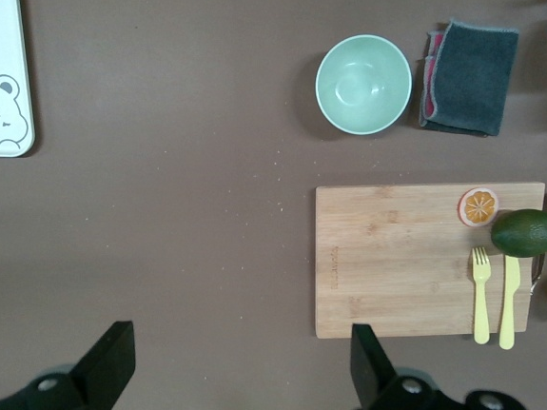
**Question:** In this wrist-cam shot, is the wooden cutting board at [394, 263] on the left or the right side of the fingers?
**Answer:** right

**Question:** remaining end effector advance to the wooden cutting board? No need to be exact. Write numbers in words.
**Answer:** three hundred sixty-nine millimetres

